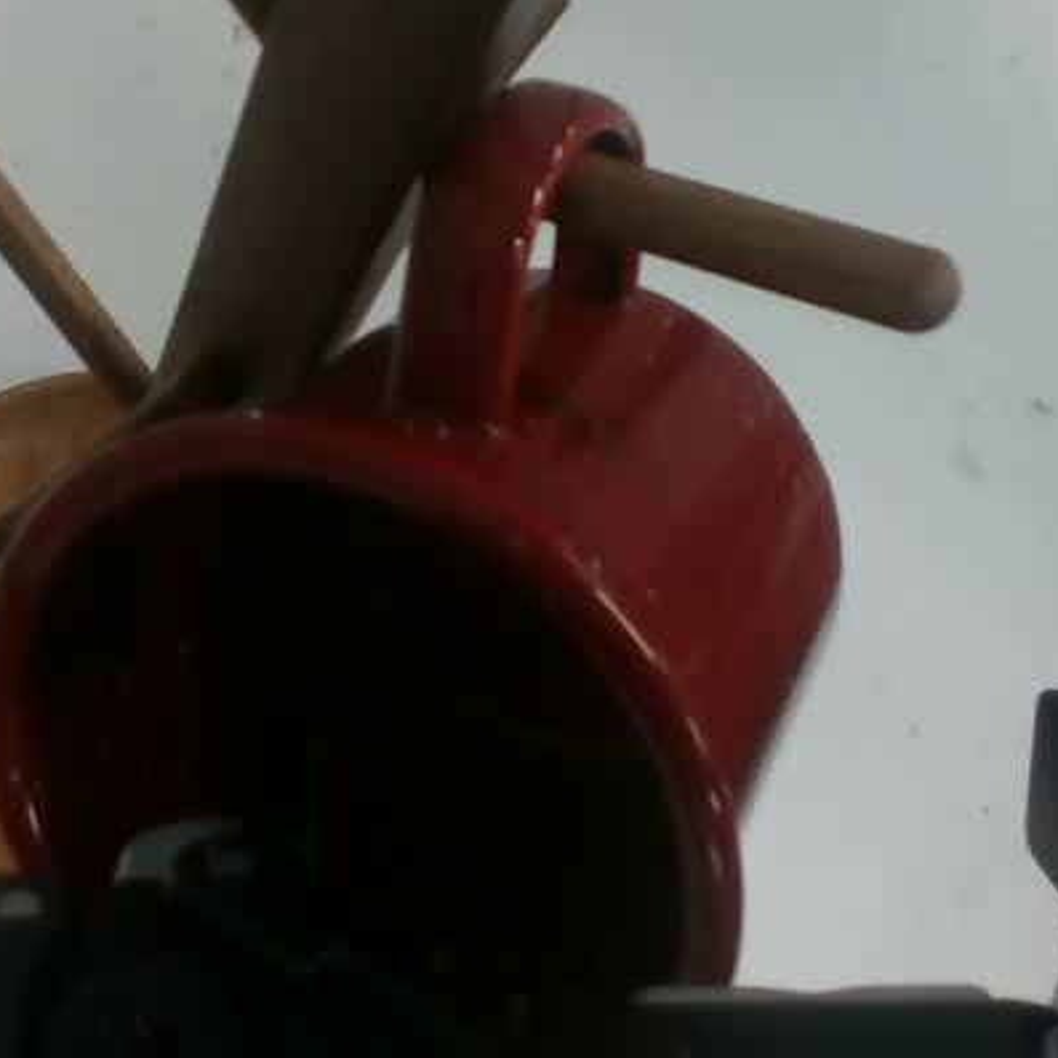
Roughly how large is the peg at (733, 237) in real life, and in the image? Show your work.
Actual size ≈ 4.5 cm
Opposite edges: (565, 189), (958, 301)
Apparent size = √((958 - 565)² + (301 - 189)²) = 409 px
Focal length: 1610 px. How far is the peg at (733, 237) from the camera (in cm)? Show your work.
Distance from the camera = focal length × actual size / apparent size = 1610 × 4.5 / 409 = 17.7 cm
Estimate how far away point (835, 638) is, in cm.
50.0
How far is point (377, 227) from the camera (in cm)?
19.8
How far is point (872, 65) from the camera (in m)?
0.601
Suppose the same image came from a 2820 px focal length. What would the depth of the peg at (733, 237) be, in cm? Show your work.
Distance from the camera = focal length × actual size / apparent size = 2820 × 4.5 / 409 = 31.0 cm
